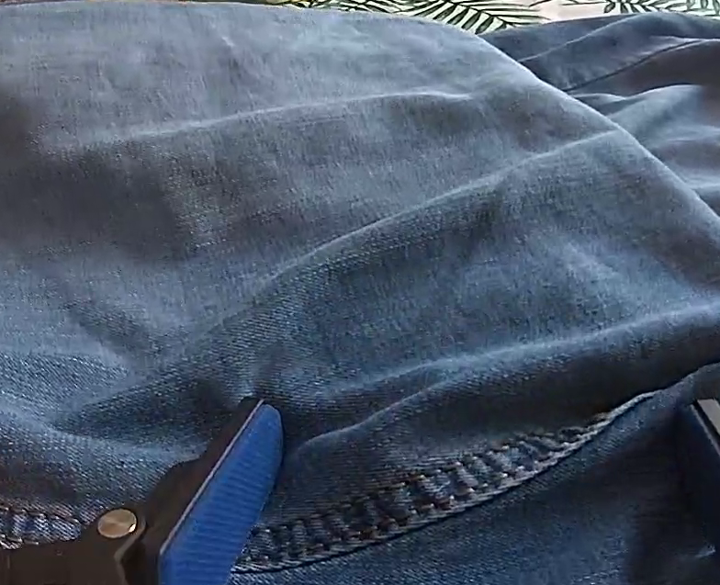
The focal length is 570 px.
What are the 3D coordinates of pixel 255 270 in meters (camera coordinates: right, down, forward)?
(-0.025, -0.005, 0.133)

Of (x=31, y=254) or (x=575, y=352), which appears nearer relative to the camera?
(x=575, y=352)

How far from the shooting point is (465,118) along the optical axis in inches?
6.31

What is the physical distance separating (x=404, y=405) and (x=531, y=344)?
1.13 inches

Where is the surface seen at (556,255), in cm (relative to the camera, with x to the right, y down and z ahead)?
(4.5, -0.8, 12.4)

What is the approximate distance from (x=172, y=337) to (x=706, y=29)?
297mm

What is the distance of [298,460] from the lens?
10.8 centimetres

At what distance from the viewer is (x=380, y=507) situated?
98 mm

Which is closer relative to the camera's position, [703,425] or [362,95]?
[703,425]

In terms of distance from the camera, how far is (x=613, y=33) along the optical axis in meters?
0.240

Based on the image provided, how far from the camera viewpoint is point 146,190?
5.44 inches

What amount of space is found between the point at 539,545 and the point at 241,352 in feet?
0.230

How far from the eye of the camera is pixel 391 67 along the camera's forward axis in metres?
0.177

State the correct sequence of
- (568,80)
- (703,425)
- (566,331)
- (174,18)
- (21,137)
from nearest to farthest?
1. (703,425)
2. (566,331)
3. (21,137)
4. (174,18)
5. (568,80)

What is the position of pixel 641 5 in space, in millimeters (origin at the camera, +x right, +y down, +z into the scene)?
(185, -199, 320)

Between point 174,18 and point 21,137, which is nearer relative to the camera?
point 21,137

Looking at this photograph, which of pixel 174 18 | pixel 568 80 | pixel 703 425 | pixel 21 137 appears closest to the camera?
pixel 703 425

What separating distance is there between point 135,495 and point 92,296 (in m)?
0.051

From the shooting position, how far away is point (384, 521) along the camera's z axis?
3.82 inches

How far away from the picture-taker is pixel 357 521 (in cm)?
9.8

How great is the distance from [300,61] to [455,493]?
0.449 feet

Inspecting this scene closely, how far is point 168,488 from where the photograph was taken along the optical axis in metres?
0.085

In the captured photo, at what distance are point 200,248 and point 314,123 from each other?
0.048 meters
